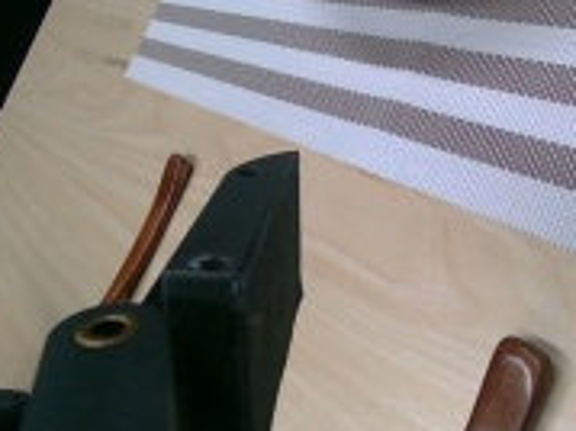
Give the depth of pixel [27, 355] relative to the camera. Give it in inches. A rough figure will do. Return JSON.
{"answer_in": 16}
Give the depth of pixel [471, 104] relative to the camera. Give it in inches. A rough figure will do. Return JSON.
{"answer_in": 8}
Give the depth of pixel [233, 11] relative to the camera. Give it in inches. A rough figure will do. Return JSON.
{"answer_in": 14}
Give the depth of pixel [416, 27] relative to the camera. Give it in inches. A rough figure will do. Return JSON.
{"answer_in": 9}
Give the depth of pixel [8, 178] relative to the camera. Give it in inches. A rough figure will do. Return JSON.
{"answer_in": 20}
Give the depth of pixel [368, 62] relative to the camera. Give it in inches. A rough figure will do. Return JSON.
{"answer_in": 10}
